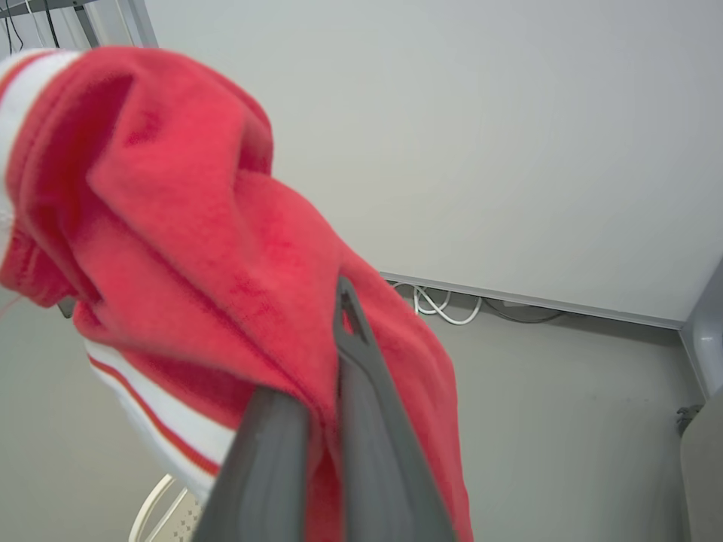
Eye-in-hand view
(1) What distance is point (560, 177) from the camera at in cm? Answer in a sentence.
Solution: The depth is 55.5 centimetres.
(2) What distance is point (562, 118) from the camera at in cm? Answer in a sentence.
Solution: The depth is 50.8 centimetres.
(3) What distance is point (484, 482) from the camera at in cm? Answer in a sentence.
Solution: The depth is 52.6 centimetres.
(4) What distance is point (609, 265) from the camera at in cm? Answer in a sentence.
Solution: The depth is 61.1 centimetres.
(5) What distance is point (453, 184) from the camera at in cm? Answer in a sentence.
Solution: The depth is 61.8 centimetres.
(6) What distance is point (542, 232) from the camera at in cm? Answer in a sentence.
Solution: The depth is 61.6 centimetres.
